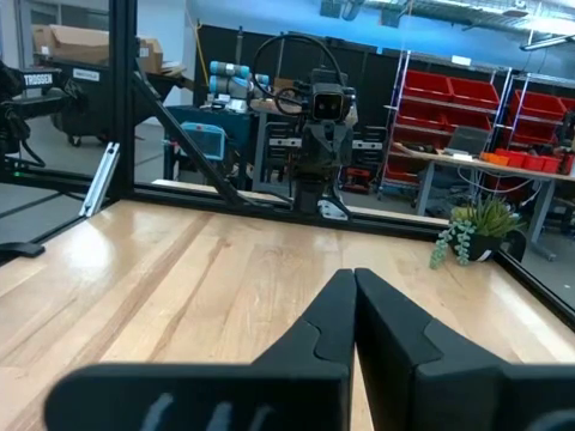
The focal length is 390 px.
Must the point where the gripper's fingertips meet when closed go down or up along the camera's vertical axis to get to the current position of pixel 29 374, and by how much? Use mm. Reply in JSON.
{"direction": "down", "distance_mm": 106}

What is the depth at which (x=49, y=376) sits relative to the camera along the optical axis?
316 millimetres

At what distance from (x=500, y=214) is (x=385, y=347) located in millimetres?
649

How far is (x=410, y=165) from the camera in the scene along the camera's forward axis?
3629 millimetres

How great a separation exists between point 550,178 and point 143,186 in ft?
10.711

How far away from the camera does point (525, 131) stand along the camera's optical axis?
3.566 meters

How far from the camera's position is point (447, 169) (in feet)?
11.598

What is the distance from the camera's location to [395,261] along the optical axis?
628 millimetres

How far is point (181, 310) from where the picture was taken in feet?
1.392

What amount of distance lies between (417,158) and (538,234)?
1.353m

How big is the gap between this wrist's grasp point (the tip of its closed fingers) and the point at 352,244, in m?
0.574

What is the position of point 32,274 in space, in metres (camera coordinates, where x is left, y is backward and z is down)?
(0.289, -0.458, 0.068)

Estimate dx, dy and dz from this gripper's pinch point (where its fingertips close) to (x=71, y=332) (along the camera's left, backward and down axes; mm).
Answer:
(218, -263, 89)

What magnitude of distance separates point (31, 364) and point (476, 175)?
11.733 feet

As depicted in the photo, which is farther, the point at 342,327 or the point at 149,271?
the point at 149,271

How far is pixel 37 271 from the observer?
1.535 ft

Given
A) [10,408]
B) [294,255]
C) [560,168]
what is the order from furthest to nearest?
[560,168]
[294,255]
[10,408]

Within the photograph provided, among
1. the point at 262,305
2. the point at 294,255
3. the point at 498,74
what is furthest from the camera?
the point at 498,74

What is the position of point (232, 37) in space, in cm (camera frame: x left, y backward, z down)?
(55.6, -405.4, -183.9)

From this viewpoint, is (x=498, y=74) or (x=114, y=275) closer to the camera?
(x=114, y=275)

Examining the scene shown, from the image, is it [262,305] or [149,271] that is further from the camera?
[149,271]

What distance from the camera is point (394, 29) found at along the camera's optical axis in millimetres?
4457

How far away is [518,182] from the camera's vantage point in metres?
3.402

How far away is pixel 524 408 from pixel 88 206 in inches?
28.20

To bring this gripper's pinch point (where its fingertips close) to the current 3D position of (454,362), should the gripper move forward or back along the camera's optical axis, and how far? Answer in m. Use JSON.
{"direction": "back", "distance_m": 0.052}

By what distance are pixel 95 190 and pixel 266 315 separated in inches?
16.20

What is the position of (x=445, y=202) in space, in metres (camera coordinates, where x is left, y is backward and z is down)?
(-1.503, -3.598, -0.119)
